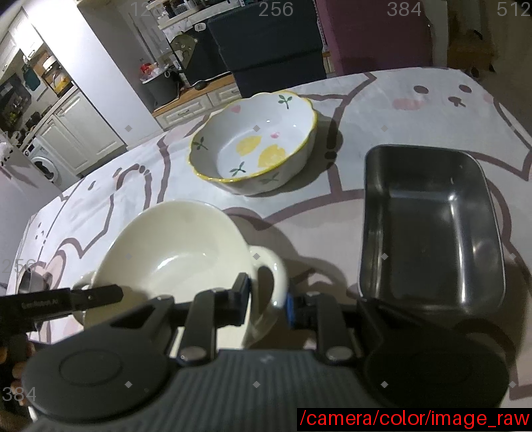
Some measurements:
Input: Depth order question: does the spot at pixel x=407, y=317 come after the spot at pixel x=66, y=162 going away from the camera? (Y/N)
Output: N
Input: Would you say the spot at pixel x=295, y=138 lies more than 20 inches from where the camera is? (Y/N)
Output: N
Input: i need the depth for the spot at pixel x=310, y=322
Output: About 3.7 inches.
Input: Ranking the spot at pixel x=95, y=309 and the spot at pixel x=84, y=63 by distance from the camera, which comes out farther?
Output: I'd go with the spot at pixel x=84, y=63.
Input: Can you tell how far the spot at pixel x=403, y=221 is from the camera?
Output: 8.1 inches from the camera.
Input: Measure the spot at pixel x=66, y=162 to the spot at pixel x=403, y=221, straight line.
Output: roughly 121.1 inches
